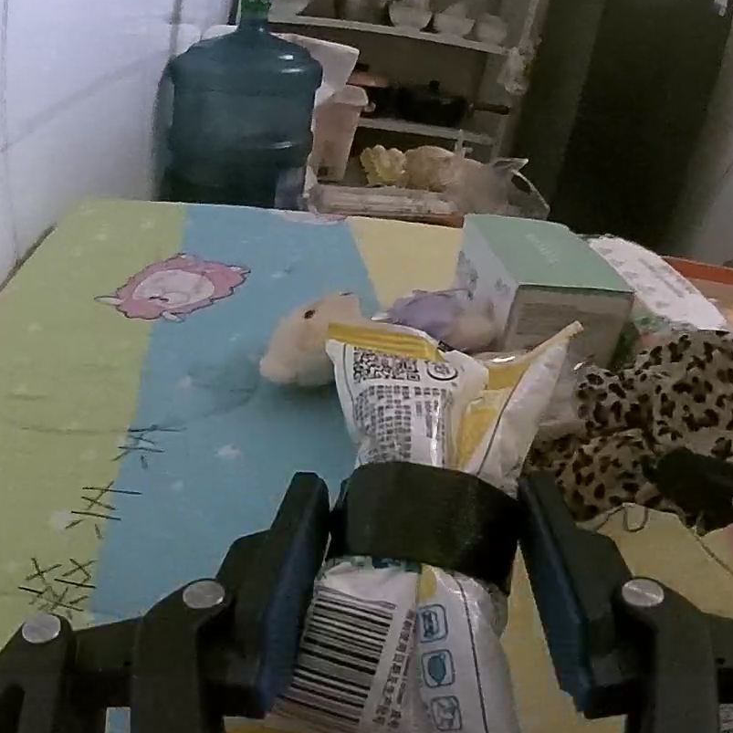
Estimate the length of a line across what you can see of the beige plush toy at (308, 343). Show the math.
Real size ≈ 4.7 cm
Opposite edges: (288, 384), (335, 293)
Apparent size = √((335 − 288)² + (384 − 293)²) = 102 px
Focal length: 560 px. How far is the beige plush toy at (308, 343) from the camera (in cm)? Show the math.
Depth = focal length × real size / apparent size = 560 × 4.7 / 102 = 25.8 cm
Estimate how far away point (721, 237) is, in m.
2.017
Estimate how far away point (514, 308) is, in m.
0.245
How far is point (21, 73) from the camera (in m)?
0.283
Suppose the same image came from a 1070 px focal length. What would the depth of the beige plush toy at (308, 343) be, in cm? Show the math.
Depth = focal length × real size / apparent size = 1070 × 4.7 / 102 = 49.3 cm
